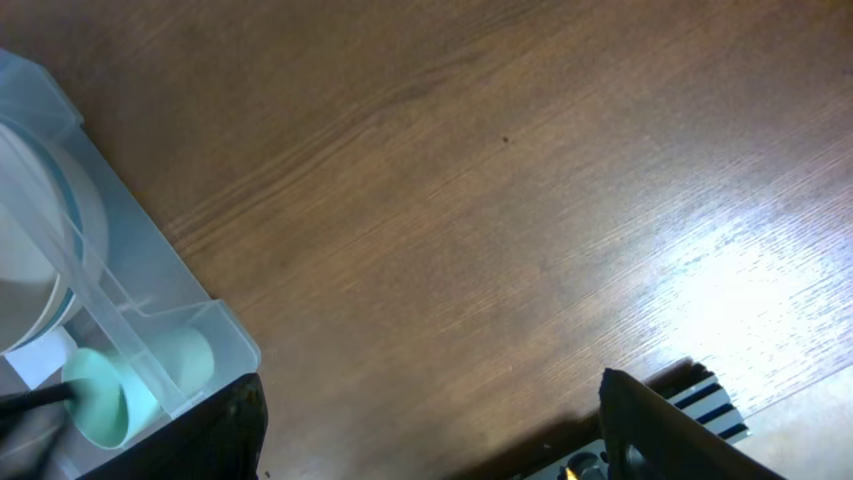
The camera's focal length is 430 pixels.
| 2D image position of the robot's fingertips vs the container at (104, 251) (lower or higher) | Lower. |
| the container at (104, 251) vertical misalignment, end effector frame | 96 millimetres down. |
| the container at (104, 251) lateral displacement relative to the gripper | 281 millimetres left. |
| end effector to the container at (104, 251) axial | 264 millimetres. |
